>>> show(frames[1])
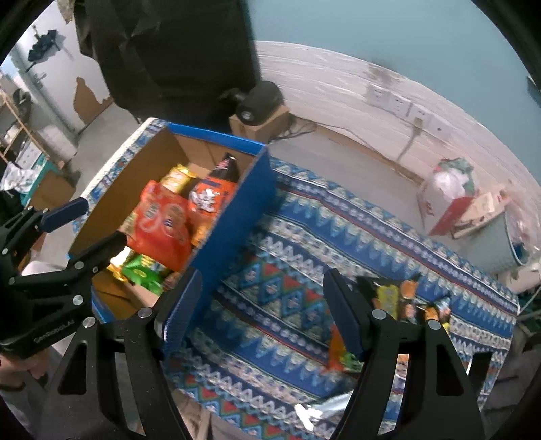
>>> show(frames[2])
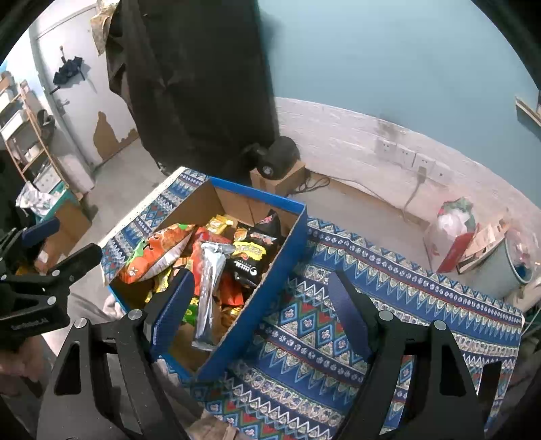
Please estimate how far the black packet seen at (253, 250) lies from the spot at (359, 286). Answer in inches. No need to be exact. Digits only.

8

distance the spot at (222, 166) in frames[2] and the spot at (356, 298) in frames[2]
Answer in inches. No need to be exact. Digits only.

33

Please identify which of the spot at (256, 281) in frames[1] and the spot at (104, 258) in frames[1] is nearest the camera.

spot at (104, 258) in frames[1]

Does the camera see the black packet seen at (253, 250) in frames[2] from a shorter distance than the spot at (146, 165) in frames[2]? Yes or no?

Yes

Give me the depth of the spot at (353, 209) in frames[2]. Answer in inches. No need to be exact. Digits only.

35

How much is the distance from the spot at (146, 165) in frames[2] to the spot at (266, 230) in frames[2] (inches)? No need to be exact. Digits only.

63

